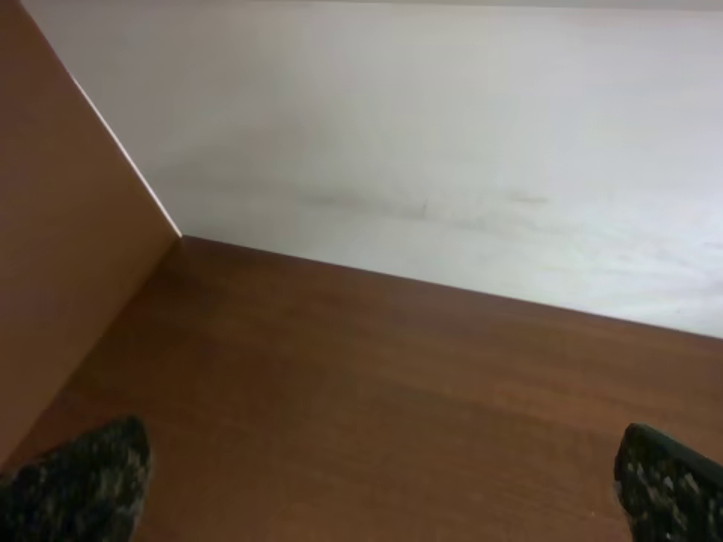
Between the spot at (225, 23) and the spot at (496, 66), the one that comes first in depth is the spot at (496, 66).
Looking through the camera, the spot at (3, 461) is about 59.2 centimetres away.
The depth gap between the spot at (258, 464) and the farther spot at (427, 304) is 9.9 centimetres.
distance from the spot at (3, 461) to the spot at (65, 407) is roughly 8.0 centimetres
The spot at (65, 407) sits 62.9 centimetres from the camera.
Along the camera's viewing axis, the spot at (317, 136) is 53.0 centimetres out.
